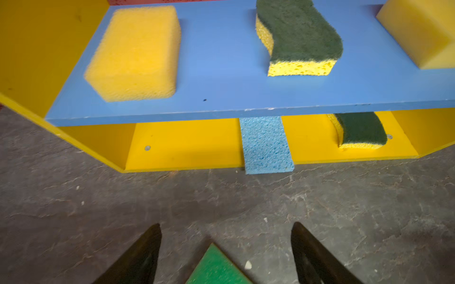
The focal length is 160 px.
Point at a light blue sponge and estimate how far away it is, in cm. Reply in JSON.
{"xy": [264, 141], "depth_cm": 26.7}
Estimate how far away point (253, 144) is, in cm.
26.5
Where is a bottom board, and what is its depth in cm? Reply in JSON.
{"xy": [196, 144], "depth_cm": 28.2}
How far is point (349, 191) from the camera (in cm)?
25.1
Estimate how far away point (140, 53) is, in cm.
14.6
